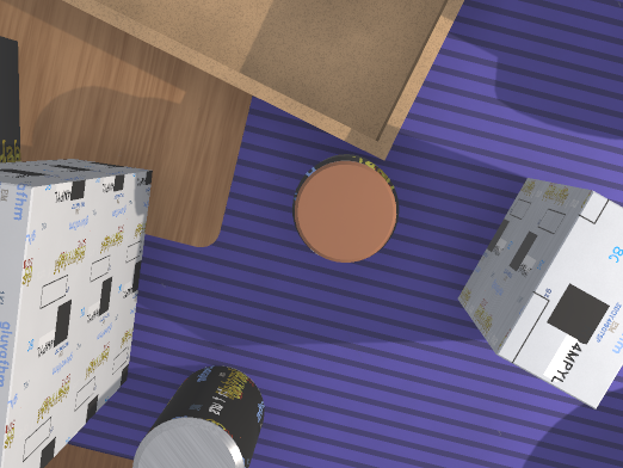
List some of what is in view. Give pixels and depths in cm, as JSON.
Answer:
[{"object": "can", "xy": [199, 448], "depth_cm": 48.7}, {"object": "jar", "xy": [345, 208], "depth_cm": 47.9}]

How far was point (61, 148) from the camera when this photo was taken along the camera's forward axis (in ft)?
1.946

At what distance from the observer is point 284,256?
0.596m

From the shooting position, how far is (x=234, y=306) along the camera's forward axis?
0.601m

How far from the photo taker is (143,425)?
61.4 cm

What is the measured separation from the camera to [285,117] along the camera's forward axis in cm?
58.5

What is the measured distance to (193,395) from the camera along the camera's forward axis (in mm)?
532

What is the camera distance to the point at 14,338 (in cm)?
37.8

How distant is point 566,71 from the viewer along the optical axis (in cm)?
57.2

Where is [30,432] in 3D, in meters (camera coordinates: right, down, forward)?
(-0.138, 0.098, 0.416)

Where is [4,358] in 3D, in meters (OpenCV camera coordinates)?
(-0.138, 0.056, 0.380)
